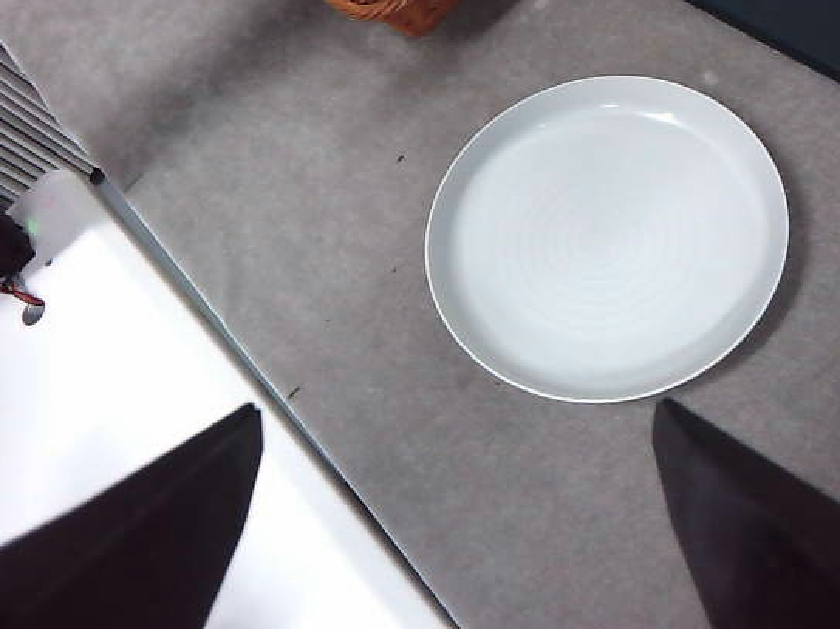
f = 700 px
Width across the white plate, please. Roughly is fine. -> 7 in or so.
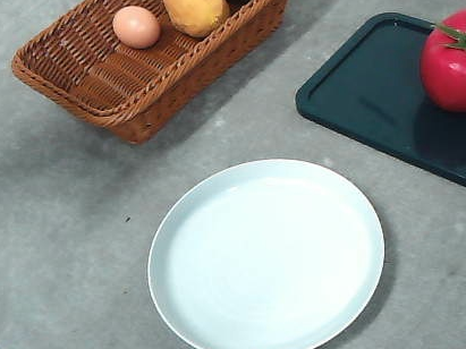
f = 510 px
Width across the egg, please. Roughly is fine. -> 2 in or so.
